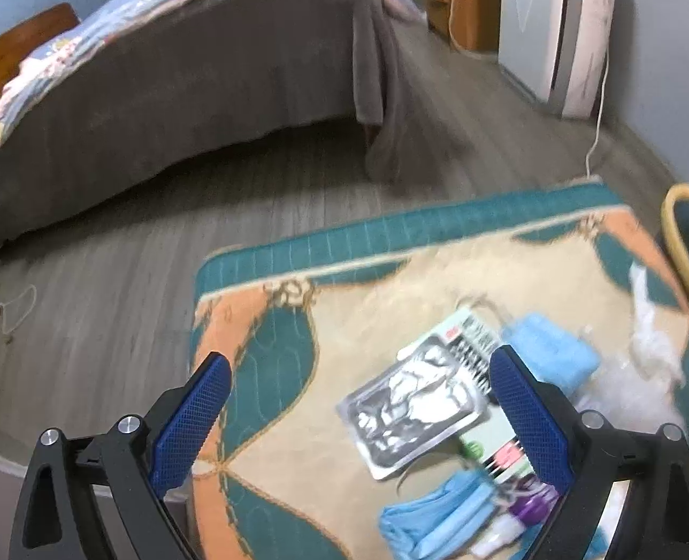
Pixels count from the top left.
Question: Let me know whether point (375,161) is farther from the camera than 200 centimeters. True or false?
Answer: false

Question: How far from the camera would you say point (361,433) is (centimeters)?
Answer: From where the picture was taken, point (361,433) is about 22.5 centimeters away.

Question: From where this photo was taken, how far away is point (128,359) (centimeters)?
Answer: Point (128,359) appears at a camera distance of 55.1 centimeters.

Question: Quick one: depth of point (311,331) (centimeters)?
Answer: Point (311,331) appears at a camera distance of 27.8 centimeters.

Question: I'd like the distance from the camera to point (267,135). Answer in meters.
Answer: From the lens, point (267,135) is about 0.902 meters away.

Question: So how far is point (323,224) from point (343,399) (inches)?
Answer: The segment joining point (323,224) and point (343,399) has a length of 18.6 inches.

